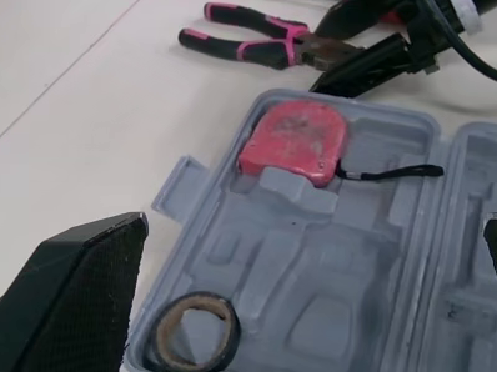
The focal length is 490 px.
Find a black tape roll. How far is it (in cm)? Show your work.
Position in the image: (172, 366)
Endpoints: (149, 335), (240, 335)
Apparent size = 240 - 149 = 91 px
Real size ≈ 4.5 cm
Distance from the camera = focal length · real size / apparent size = 490 · 4.5 / 91 = 24.2 cm
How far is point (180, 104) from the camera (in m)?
0.368
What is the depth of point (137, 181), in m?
0.323
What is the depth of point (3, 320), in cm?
6.1
